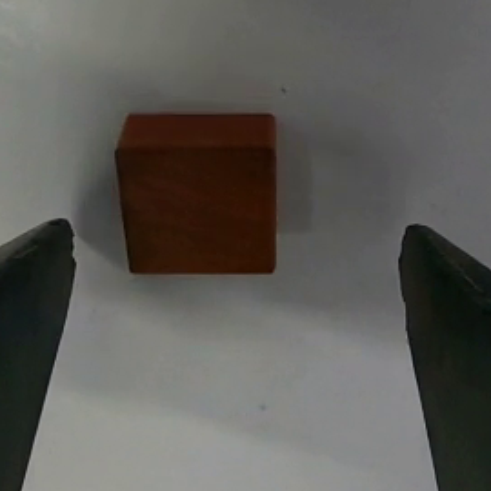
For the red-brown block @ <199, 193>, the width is 3.0 cm.
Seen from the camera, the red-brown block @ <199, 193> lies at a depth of 13.5 cm.
